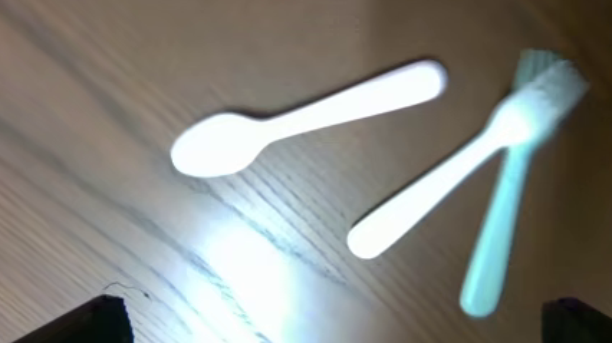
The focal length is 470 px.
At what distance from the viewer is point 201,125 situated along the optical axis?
0.910 feet

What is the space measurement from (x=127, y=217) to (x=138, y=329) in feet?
0.246

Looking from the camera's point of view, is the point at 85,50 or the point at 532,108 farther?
the point at 85,50

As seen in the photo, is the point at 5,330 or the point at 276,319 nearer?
the point at 276,319

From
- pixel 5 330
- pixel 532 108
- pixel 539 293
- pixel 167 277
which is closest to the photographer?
pixel 532 108

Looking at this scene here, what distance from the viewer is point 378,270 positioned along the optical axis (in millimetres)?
284

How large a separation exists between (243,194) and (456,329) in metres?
0.155

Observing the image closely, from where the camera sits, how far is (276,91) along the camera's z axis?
270 mm

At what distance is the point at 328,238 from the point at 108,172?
0.140 m

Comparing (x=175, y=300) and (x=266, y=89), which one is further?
(x=175, y=300)

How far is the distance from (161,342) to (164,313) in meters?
0.020

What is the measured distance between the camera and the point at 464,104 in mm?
260

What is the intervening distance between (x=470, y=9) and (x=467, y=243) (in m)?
0.135

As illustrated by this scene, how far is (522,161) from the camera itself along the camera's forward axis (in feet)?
0.859

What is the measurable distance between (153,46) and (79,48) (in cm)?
4.4

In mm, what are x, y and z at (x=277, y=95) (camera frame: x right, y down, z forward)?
(-16, -44, 270)

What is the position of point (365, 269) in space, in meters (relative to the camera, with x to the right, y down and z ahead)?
(0.037, 0.059, 0.285)

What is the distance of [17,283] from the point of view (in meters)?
0.312

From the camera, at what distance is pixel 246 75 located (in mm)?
270

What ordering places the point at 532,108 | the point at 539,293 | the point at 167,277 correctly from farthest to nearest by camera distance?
the point at 167,277 → the point at 539,293 → the point at 532,108

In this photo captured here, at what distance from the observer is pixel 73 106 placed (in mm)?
284

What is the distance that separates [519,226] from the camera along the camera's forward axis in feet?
0.884

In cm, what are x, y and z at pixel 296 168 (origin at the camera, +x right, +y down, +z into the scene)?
(-0.5, -0.2, 27.7)
